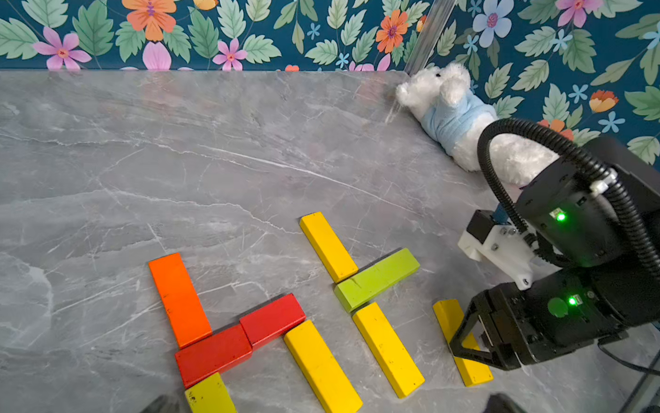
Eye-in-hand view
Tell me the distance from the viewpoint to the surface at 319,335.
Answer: 0.309 meters
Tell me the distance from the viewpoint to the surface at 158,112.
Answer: 0.467 meters
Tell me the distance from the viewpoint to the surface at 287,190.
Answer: 0.440 meters
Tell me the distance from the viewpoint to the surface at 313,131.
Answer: 0.546 meters
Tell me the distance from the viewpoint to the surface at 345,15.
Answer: 0.662 meters
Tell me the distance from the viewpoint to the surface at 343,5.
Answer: 0.647 meters
